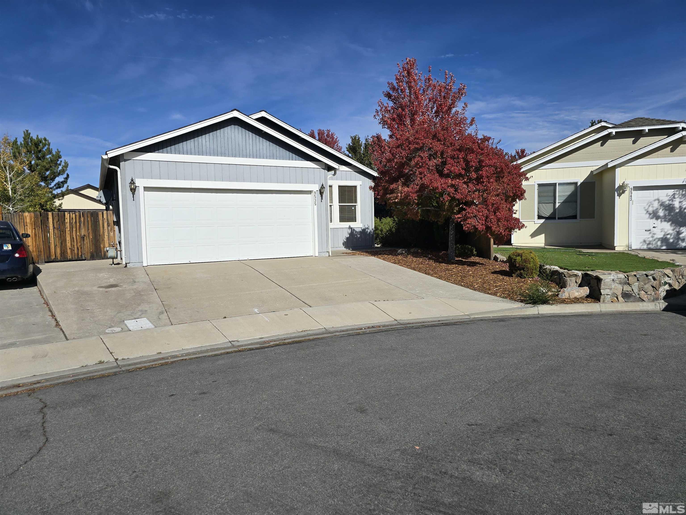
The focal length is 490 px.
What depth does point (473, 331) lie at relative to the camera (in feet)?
26.9

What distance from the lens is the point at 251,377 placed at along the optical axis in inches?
234

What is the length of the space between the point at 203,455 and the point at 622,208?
1703cm

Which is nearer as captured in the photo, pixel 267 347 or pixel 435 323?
pixel 267 347

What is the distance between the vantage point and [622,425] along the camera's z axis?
4398mm

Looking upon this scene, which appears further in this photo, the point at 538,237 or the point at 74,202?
the point at 74,202

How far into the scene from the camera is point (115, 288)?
36.6 feet

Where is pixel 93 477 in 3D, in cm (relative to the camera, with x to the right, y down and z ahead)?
(-187, 164, 365)

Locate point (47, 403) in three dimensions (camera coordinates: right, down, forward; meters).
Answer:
(-3.19, 1.57, 5.29)

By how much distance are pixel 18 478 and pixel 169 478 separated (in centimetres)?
114

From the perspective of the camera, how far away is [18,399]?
5.45m

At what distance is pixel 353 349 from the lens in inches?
282

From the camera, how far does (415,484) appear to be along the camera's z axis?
11.5ft

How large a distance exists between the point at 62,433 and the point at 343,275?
29.9ft

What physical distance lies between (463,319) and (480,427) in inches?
194

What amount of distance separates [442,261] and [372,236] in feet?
17.4

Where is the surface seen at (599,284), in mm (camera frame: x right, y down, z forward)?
(5503, 583, 10500)

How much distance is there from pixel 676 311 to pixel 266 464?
31.0ft

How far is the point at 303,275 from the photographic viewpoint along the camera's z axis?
1300 cm

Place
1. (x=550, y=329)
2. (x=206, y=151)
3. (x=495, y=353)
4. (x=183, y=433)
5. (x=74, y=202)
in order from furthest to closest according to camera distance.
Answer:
(x=74, y=202)
(x=206, y=151)
(x=550, y=329)
(x=495, y=353)
(x=183, y=433)

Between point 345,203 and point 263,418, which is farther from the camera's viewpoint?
point 345,203

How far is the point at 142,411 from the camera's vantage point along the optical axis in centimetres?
493

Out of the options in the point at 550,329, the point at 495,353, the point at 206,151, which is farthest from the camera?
the point at 206,151
